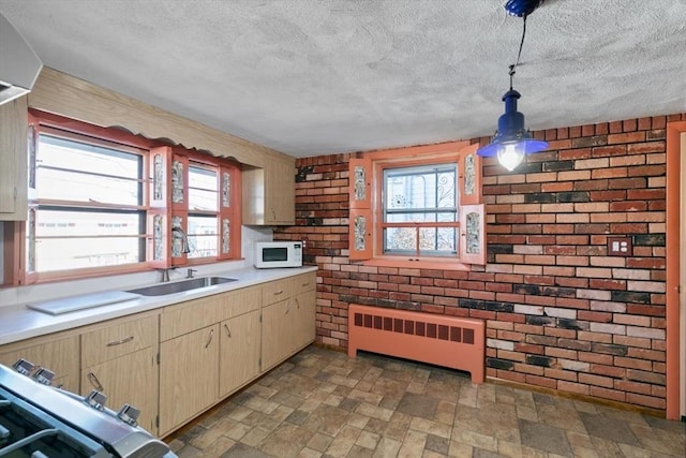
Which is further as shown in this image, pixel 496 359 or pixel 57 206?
pixel 496 359

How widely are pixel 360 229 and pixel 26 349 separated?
2.66 m

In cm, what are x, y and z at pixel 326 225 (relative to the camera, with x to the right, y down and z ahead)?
(-20, -4, 370)

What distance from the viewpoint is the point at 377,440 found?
2.09 meters

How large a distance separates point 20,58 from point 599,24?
6.97ft

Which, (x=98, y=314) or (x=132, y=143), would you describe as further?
(x=132, y=143)

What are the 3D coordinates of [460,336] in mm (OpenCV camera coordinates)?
(1102, 1006, 2939)

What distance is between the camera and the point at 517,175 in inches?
110

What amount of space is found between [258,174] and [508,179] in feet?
8.11

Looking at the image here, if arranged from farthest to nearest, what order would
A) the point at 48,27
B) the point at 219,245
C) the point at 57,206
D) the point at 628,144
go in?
the point at 219,245 > the point at 628,144 > the point at 57,206 > the point at 48,27

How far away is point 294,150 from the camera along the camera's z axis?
3518mm

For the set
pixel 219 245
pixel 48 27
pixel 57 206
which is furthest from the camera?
pixel 219 245

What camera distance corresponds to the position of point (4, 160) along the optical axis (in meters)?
1.56

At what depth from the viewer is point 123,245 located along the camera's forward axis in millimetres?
2471

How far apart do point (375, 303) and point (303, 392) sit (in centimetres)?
118

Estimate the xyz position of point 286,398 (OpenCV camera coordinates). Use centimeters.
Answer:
(-46, 138, 256)

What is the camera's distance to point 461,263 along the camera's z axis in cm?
306

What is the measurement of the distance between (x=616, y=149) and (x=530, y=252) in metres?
1.03

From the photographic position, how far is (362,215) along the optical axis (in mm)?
3443

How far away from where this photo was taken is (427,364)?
3184mm

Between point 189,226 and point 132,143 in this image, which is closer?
point 132,143

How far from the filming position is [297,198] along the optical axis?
3889 millimetres

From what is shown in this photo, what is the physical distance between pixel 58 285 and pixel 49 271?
13cm
